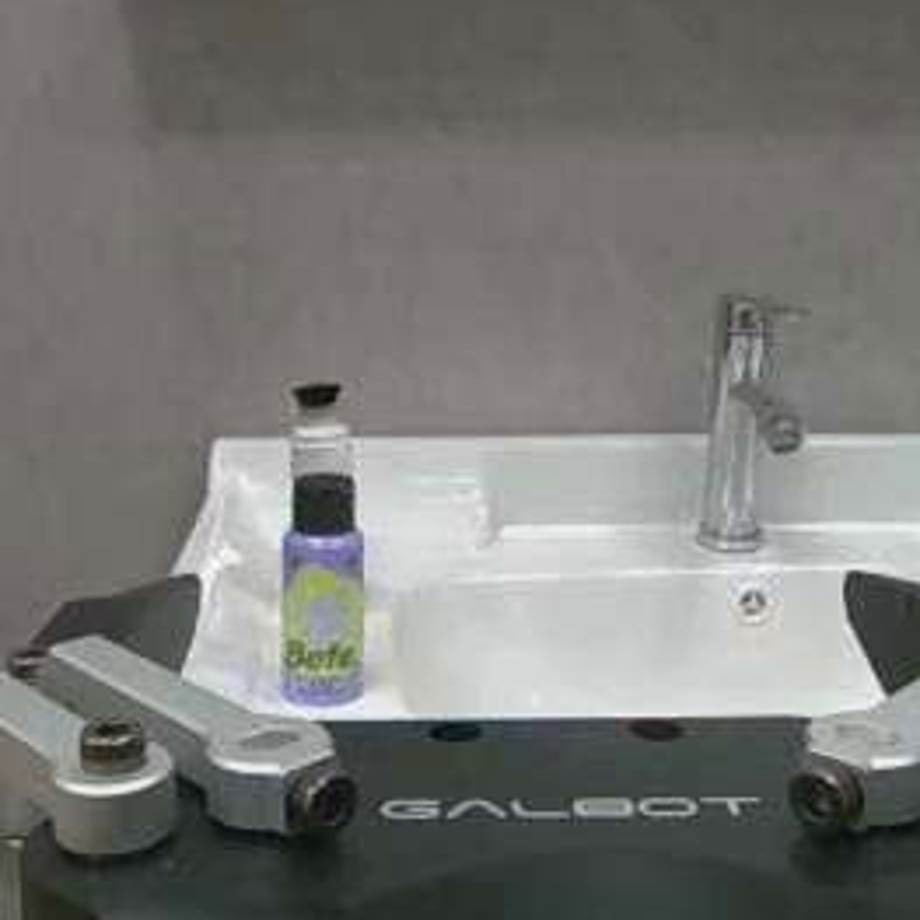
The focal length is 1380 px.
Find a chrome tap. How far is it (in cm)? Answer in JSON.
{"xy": [746, 407], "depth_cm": 101.8}
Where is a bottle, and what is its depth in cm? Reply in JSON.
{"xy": [320, 543], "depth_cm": 73.7}
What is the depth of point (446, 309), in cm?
108.4
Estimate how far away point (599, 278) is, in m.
1.090
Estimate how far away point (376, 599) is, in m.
0.925
